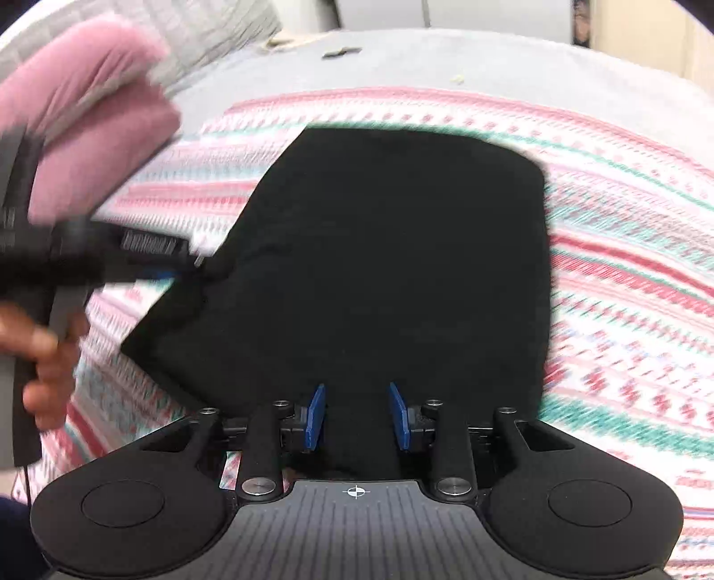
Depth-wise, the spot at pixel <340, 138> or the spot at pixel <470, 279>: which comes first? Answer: The spot at pixel <470, 279>.
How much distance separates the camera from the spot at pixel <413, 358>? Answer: 155 mm.
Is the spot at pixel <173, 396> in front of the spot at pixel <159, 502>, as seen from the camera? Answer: No.
